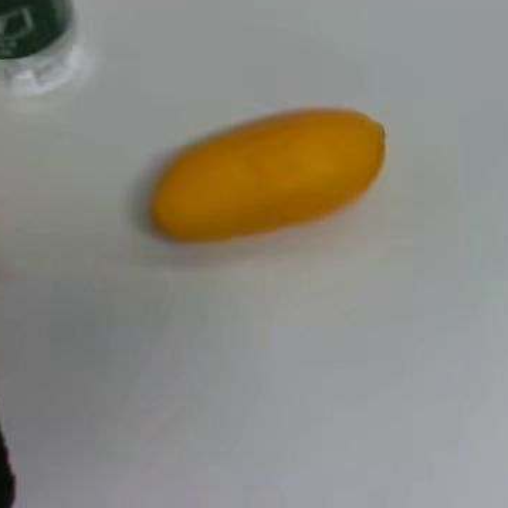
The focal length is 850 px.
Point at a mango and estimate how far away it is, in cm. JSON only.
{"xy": [267, 172], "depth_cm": 37.3}
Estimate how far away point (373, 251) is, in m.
0.42
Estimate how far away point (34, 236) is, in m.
0.40
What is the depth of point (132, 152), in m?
0.42
